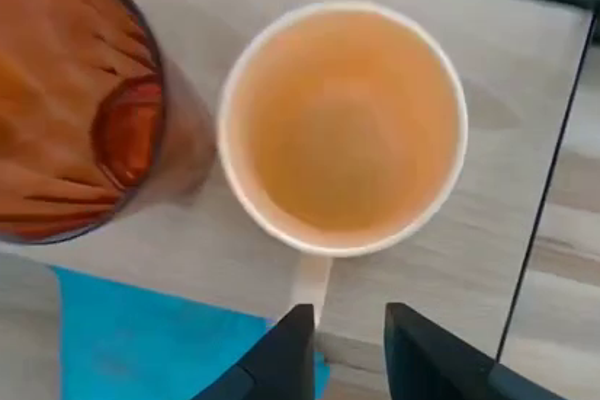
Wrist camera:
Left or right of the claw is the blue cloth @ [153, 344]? left
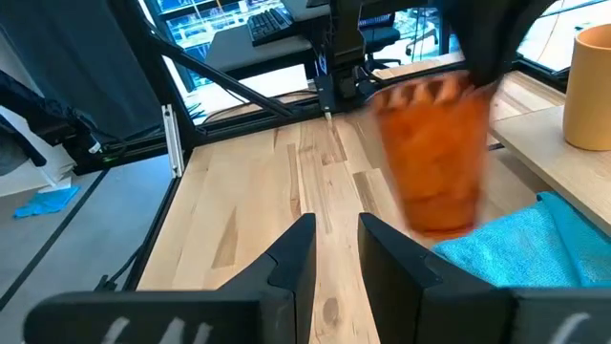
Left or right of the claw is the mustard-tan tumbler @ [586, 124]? right
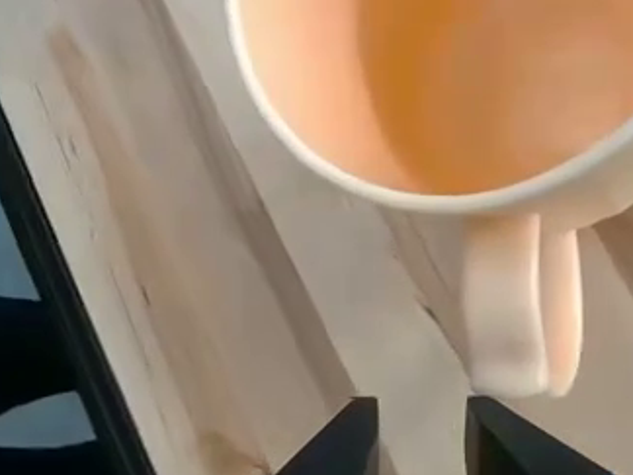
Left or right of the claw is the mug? right
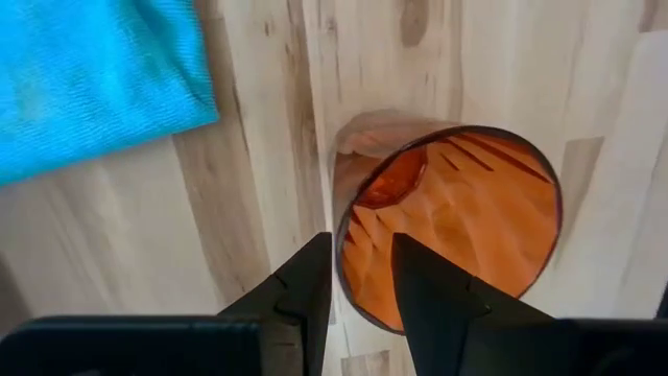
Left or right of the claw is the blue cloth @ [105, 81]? left
